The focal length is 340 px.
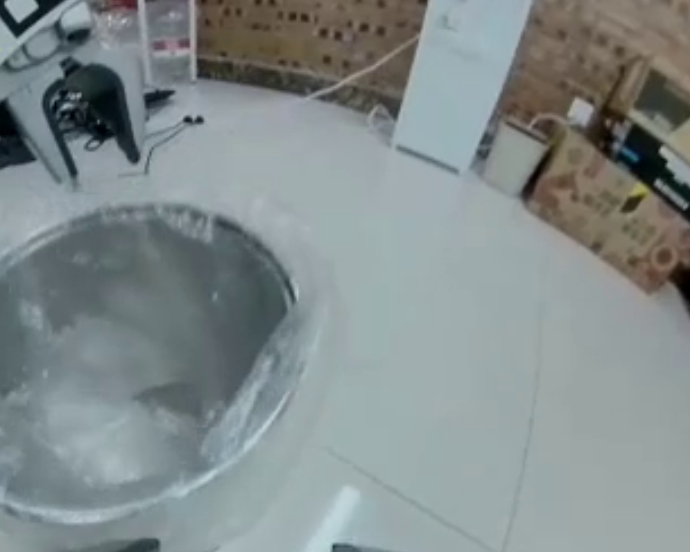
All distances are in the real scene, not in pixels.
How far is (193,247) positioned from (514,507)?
577 mm

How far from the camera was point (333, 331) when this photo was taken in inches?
24.11

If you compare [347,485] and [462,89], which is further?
[462,89]

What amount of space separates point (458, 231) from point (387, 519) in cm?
81.2

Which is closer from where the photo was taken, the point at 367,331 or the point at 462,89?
the point at 367,331

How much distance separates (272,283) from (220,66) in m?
2.119

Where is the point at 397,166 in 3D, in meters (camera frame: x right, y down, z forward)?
(0.188, -0.387, 1.277)

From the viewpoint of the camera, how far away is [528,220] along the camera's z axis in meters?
1.262

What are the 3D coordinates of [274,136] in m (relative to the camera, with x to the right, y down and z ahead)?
(-0.235, -0.518, 1.265)

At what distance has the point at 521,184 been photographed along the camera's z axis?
4.428 feet

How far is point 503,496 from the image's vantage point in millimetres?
462

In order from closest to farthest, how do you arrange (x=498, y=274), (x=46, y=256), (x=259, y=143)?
(x=46, y=256), (x=498, y=274), (x=259, y=143)

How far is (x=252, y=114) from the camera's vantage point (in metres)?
1.434

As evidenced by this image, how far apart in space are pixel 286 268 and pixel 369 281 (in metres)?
0.520

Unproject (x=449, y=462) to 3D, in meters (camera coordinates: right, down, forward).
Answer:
(0.173, 0.271, 0.479)

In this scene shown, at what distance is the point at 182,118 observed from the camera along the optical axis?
1290mm

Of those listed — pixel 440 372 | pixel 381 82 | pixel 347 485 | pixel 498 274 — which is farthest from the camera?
pixel 381 82

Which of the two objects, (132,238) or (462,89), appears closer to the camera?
(132,238)

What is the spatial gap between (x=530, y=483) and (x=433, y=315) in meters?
0.360

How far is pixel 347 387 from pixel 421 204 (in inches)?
28.27

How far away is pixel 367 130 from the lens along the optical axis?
153.6 cm

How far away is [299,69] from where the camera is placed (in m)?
1.749

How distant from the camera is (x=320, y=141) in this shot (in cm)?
130.5
